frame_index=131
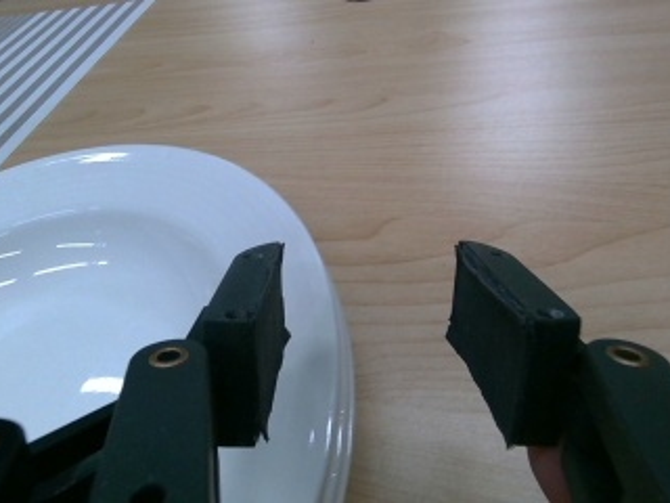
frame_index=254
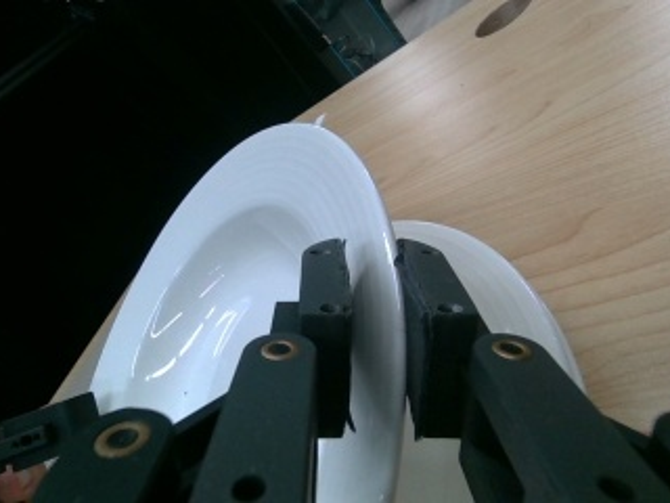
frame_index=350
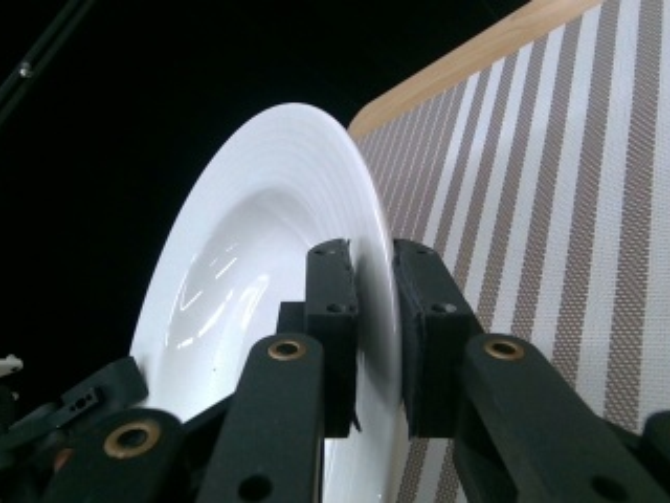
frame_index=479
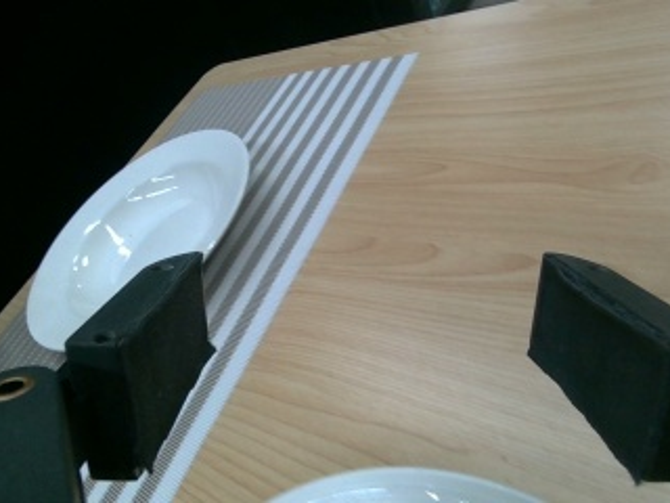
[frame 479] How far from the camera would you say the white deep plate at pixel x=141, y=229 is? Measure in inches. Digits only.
15.8

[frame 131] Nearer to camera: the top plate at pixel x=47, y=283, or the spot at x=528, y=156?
top plate at pixel x=47, y=283

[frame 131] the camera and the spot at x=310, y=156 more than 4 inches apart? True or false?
True.

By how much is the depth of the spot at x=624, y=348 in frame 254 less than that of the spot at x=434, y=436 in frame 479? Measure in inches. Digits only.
1.5

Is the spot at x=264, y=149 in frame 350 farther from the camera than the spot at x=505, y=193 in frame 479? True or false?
False.

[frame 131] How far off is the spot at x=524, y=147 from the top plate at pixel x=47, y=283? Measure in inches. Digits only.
8.7

